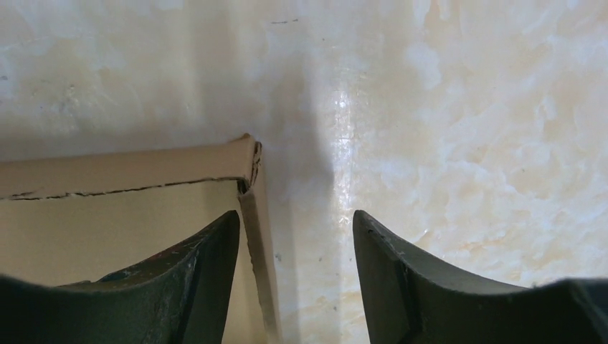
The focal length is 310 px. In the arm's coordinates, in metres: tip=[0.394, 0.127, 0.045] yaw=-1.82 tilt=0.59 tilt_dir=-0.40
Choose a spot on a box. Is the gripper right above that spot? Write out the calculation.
Box: at (97, 209)
Where the gripper would land: (291, 197)
Error right in the picture ≈ -0.103 m
Error up in the picture ≈ -0.004 m
Picture right, in the arm's axes = (cos(yaw), sin(yaw)) = (cos(-1.82), sin(-1.82)) = (-0.247, -0.969)
Picture up, in the arm's axes = (-sin(yaw), cos(yaw)) = (0.969, -0.247)
Move = error right * picture right + error up * picture up = -0.103 * (-0.247, -0.969) + (-0.004) * (0.969, -0.247) = (0.022, 0.101) m
Target = tip + move = (0.394, 0.127) + (0.022, 0.101) = (0.416, 0.228) m
Length of the move = sqrt(0.022^2 + 0.101^2) = 0.103 m
Lined up (within 0.02 m)? 0.103 >= 0.02, so no
